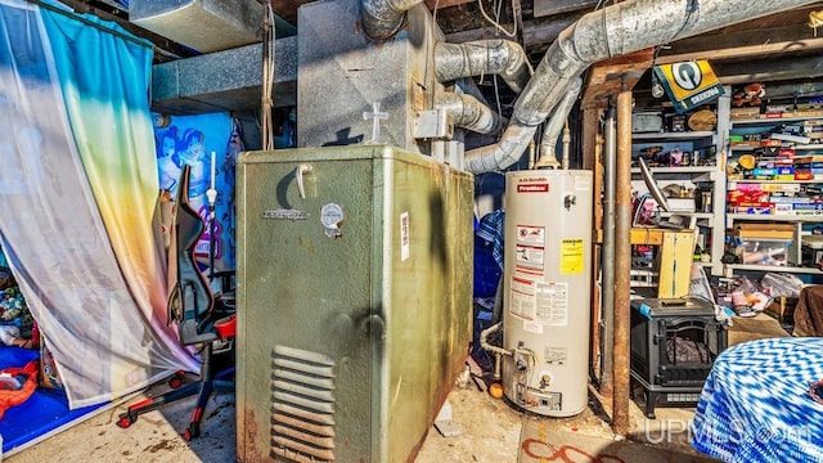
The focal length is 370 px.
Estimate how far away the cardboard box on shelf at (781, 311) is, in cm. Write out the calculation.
Edges: (765, 310), (794, 310)
Real span ≈ 28.0 cm
Apparent span = 794 - 765 = 29 px
Distance from the camera = focal length * real span / apparent span = 370 * 28.0 / 29 = 357.2 cm
